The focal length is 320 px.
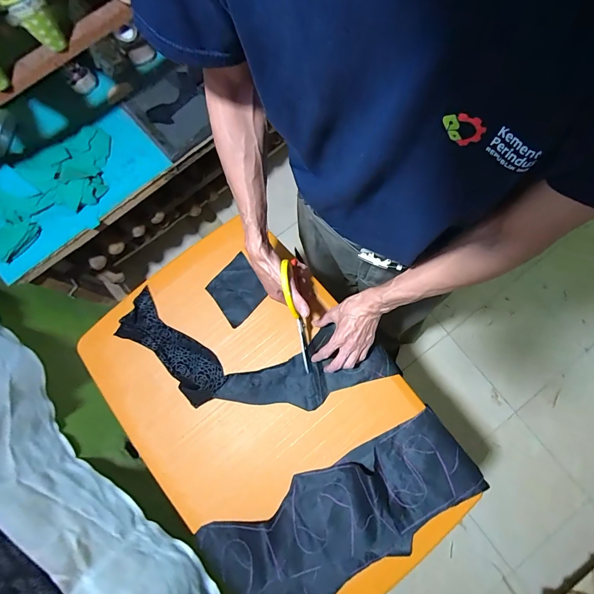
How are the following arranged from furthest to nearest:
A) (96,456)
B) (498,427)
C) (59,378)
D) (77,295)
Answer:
1. (498,427)
2. (77,295)
3. (59,378)
4. (96,456)

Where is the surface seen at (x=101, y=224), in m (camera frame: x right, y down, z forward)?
(-0.519, -0.190, 0.917)

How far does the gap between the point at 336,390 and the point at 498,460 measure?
1.043 metres

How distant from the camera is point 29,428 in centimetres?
68.2

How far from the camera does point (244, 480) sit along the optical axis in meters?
0.618

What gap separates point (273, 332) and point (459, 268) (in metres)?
0.377

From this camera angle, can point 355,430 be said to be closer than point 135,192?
Yes

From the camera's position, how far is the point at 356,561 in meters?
0.543

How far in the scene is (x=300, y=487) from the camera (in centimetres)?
58.6

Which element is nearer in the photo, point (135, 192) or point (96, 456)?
point (96, 456)

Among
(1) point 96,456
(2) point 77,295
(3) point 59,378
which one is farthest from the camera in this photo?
(2) point 77,295

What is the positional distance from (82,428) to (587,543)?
5.973 feet

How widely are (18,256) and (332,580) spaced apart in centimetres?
103.8

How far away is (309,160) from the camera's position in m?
0.403

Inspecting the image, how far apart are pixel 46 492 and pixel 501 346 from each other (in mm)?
1537

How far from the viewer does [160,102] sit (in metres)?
0.961

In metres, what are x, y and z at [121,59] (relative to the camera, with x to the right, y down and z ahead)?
(-0.493, -0.671, 0.998)

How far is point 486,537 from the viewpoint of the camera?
3.795ft

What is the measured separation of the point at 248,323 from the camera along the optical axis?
672 millimetres

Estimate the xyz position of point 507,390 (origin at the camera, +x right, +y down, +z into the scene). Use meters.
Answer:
(0.886, 0.397, 1.278)

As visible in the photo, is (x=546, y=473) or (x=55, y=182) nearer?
(x=55, y=182)

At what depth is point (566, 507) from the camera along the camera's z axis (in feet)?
3.912

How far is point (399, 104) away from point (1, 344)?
928 millimetres
